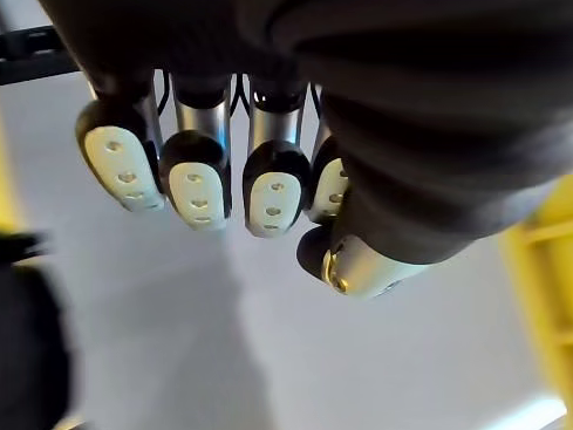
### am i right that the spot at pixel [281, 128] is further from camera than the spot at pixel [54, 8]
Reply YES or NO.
YES

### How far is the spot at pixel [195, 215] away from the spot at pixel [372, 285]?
Around 73 millimeters.

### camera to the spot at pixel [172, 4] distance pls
I'd say 73 millimeters.

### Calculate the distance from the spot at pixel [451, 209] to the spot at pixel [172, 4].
Best guess: 70 millimeters.

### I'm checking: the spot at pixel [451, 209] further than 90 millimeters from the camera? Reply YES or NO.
NO

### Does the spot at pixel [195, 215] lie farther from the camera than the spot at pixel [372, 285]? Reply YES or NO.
YES

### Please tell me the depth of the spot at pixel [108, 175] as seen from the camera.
Its depth is about 123 millimeters.

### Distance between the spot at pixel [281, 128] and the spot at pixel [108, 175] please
Around 62 millimeters, point to point.

